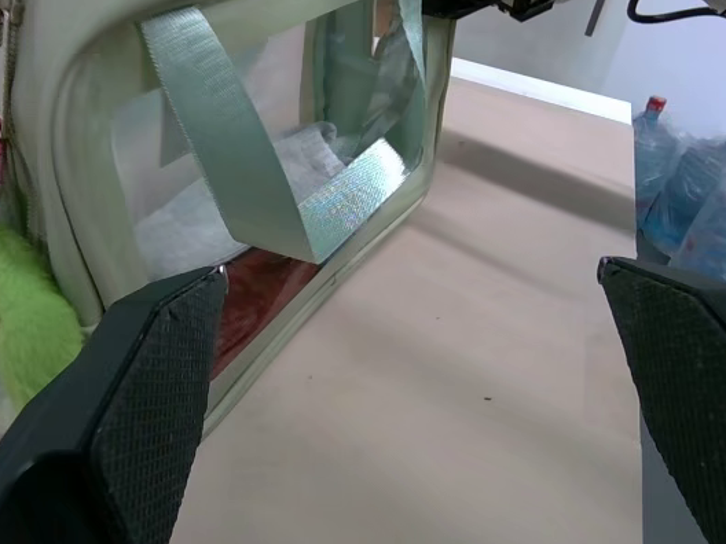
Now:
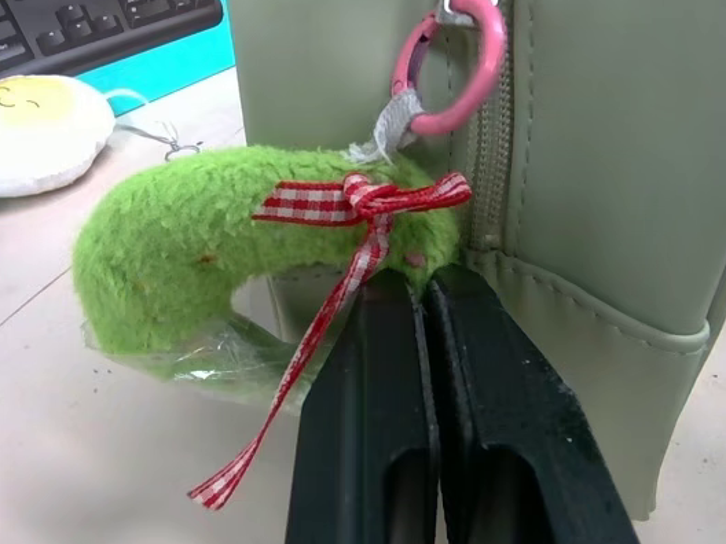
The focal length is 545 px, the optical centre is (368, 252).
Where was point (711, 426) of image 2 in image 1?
[279, 416]
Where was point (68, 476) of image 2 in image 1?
out of view
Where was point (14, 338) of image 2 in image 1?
out of view
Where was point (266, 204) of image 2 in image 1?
out of view
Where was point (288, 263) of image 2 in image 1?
out of view
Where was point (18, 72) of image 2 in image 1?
out of view
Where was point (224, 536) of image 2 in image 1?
out of view
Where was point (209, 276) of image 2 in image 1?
out of view
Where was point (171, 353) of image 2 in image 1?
out of view
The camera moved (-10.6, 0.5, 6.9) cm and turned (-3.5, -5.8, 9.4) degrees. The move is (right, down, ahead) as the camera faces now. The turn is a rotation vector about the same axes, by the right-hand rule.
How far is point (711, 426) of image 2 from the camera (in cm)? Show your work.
Match in image 1: (279, 416)
Lens distortion: small
Without the rotation = (279, 416) rotated by (3.5, 5.8, -9.4) degrees = (360, 387)
Disparity in x = 360 - 711 = -351 px
Pixels from centre = 360 - 368 = -8 px
Depth = (focal length * move right - pixels from centre * move ahead) / disparity = (545 * (-10.6) - (-8) * 6.9) / (-351) = (-5777 - (-55.2)) / (-351) = -5721.8 / (-351) = 16.3 cm
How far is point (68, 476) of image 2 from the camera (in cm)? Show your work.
Match in image 1: out of view, so can't triangulate
Depth ~ 16.0 cm
